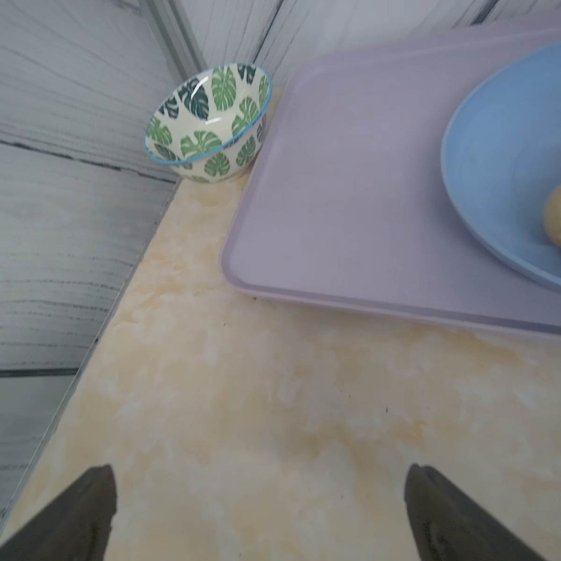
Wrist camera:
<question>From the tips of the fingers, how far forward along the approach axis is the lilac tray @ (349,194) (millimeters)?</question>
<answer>Roughly 184 mm ahead of the tips.</answer>
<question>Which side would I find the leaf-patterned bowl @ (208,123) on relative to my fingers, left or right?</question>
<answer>It's left for the leaf-patterned bowl @ (208,123).</answer>
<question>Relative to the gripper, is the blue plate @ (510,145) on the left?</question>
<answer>no</answer>
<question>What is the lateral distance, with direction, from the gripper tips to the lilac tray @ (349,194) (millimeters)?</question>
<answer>Best guess: 76 mm to the right.</answer>
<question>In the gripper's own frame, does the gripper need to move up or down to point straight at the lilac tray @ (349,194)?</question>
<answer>In the tool frame, the vertical direction toward the lilac tray @ (349,194) is up.</answer>
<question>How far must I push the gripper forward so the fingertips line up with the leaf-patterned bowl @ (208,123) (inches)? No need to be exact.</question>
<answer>Around 13 in to go.</answer>
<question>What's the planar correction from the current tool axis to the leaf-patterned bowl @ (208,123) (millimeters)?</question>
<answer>It's 44 mm to the left and 91 mm up.</answer>
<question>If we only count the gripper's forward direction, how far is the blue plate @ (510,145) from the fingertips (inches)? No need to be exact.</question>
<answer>Around 7 in forward.</answer>
